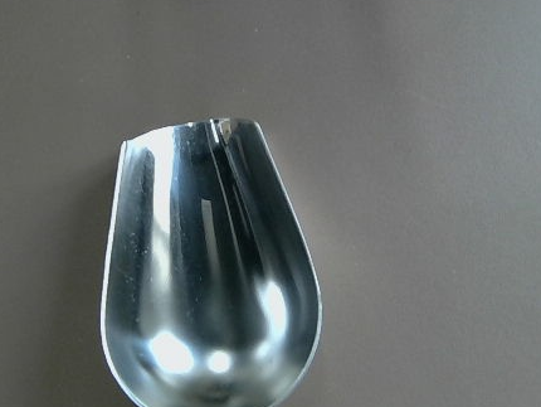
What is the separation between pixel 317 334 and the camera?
9.83 inches

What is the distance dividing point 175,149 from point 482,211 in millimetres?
156

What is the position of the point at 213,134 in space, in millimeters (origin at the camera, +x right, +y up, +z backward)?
(-29, 35, -293)

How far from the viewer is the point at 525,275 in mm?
291

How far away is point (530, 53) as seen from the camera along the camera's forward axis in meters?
0.30

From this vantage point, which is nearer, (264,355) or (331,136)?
(264,355)

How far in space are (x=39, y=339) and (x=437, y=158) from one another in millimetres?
224

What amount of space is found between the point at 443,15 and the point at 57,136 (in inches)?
8.52

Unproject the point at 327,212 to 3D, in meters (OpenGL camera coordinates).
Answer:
(0.029, -0.004, -0.299)

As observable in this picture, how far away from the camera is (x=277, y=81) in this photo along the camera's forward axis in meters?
0.31

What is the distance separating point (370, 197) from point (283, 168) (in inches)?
1.82

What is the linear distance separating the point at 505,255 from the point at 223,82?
166 millimetres

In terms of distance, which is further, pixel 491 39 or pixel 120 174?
pixel 491 39

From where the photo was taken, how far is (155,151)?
0.949 ft

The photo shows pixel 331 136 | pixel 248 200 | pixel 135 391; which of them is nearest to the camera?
pixel 135 391

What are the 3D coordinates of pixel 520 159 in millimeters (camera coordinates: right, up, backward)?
(124, 22, -297)

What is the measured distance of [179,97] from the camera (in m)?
0.31

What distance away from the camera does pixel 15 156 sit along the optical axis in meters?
0.31

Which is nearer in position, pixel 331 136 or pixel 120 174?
pixel 120 174

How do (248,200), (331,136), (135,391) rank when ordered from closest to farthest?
(135,391) < (248,200) < (331,136)

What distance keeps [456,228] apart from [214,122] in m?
0.13

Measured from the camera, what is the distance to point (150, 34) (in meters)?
0.31

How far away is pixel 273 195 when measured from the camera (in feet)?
0.90
